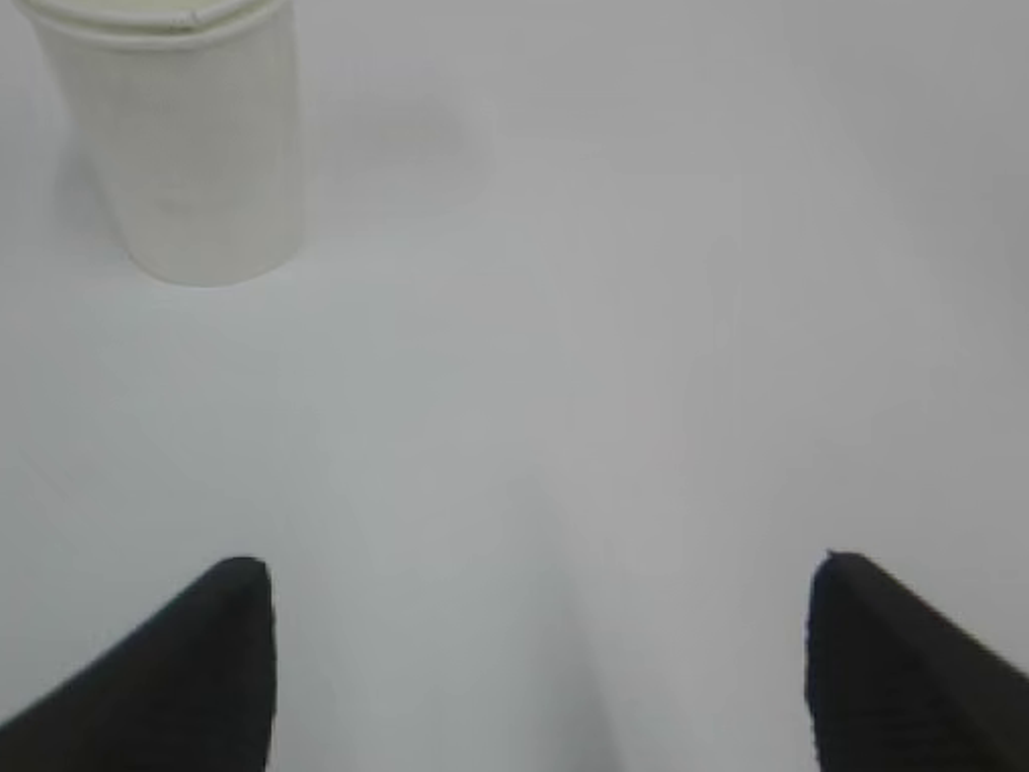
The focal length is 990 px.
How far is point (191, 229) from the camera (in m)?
0.27
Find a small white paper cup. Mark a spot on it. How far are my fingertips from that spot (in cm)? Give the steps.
Where the fingertips would meet: at (543, 631), depth ~ 12.0 cm
Small white paper cup: at (169, 98), depth ~ 23.8 cm
Ahead = object depth - fingertip depth = 23.8 - 12.0 = 11.8 cm
Right of the fingertips ~ -8.7 cm
Down from the fingertips ~ -9.6 cm
Total distance = sqrt(ahead**2 + right**2 + down**2) = sqrt(11.8**2 + (-8.7)**2 + (-9.6)**2) = 17.5 cm
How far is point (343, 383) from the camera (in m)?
0.26
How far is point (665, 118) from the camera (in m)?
0.36
